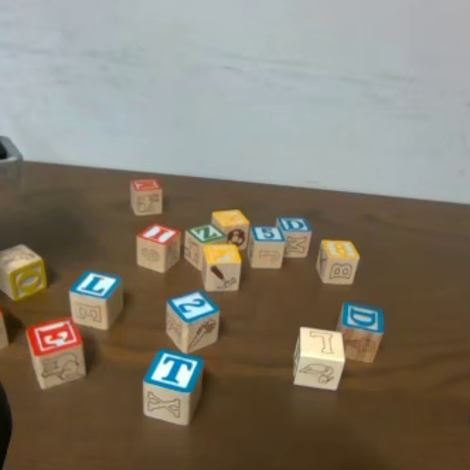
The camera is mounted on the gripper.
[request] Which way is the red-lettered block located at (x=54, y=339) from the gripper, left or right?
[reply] left
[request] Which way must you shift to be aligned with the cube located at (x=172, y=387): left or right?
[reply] left
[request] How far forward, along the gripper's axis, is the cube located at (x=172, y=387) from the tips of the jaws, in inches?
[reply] 5.6 in
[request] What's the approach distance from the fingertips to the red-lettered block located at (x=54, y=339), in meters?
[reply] 0.173 m
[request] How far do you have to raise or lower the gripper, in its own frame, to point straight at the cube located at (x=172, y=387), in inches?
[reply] 4.5 in down
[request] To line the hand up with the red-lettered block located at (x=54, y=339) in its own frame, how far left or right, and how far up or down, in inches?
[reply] 4.7 in left; 4.0 in down
